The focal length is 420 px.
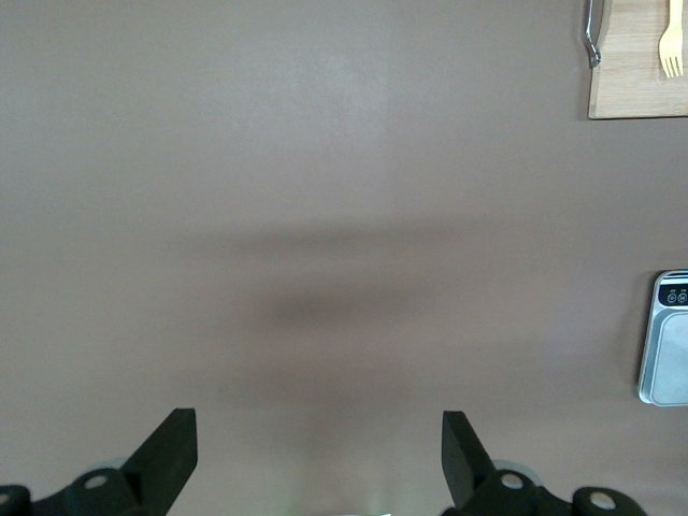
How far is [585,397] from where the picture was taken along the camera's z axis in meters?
0.621

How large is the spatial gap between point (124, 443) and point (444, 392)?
1.588 feet

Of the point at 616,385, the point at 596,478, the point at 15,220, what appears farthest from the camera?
the point at 596,478

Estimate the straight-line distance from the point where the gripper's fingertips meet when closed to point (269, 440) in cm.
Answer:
51.5

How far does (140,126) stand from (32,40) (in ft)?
0.466

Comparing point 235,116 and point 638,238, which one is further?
point 638,238

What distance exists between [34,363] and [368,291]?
0.478 m

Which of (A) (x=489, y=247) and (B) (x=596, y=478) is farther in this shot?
(B) (x=596, y=478)

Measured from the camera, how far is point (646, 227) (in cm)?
55.4

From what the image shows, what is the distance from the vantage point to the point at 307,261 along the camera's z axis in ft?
1.813

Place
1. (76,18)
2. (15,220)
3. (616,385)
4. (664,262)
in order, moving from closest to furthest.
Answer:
(76,18)
(15,220)
(664,262)
(616,385)

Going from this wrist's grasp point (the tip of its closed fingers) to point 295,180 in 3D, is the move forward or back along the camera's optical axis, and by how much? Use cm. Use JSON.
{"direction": "forward", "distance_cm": 36.0}

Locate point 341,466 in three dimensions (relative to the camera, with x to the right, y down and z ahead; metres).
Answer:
(-0.009, 0.314, 0.641)

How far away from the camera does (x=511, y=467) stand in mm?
647

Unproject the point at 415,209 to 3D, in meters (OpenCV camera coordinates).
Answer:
(0.088, -0.069, 0.539)

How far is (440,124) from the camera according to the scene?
1.677ft

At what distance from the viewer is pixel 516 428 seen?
632 millimetres

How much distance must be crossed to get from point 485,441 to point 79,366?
60.7 centimetres

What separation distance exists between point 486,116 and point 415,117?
0.288 ft

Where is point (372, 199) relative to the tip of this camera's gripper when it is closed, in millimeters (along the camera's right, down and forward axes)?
(42, -143, 369)

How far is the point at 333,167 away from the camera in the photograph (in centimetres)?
52.1

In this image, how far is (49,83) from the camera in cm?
48.5

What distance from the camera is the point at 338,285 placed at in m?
0.563

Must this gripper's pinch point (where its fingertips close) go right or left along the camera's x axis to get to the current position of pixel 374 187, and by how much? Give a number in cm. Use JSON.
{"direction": "right", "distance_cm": 4.5}

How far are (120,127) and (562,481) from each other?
0.821m

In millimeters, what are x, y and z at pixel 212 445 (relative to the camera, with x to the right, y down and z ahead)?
(-203, 276, 624)
